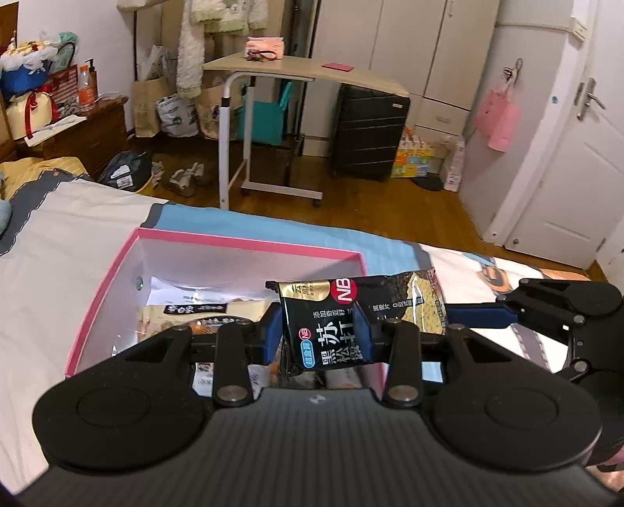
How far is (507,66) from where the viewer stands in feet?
3.626

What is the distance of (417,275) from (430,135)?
1.721m

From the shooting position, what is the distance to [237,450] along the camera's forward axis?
4.2cm

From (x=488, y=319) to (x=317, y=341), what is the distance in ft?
0.375

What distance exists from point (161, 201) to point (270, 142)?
0.923m

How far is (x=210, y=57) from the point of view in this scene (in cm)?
133.7

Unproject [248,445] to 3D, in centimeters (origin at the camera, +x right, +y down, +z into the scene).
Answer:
(-1.3, 3.8, 4.4)

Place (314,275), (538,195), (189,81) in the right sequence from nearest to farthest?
(314,275), (189,81), (538,195)

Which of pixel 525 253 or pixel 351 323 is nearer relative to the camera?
pixel 351 323

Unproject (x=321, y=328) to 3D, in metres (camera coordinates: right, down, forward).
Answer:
(0.003, 0.047, 0.153)

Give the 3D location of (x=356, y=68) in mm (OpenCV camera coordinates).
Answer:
(147, -632, 923)

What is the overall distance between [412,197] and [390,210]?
22.7 centimetres

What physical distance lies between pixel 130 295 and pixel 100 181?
0.782 metres

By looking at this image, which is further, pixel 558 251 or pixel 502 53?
pixel 558 251

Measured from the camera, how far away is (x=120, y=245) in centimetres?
43.0

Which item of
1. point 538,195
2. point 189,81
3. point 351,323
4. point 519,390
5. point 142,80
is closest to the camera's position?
point 519,390

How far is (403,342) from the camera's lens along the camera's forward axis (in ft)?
0.283

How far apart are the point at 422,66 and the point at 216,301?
5.350ft

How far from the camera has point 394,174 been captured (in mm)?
1679

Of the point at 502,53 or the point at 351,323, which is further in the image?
the point at 502,53

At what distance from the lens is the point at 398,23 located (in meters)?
1.191

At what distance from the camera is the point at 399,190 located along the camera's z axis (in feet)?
5.238

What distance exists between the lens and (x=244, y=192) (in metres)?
1.348
